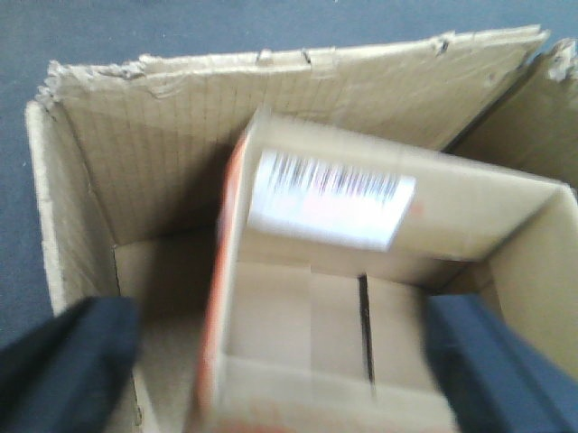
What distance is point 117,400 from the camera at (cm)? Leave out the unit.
8.6

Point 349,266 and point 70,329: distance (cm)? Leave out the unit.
27.4

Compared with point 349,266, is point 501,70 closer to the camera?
yes

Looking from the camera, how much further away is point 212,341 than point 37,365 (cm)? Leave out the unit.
6.6

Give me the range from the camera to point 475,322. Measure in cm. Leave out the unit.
8.1

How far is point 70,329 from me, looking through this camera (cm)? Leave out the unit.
8.2

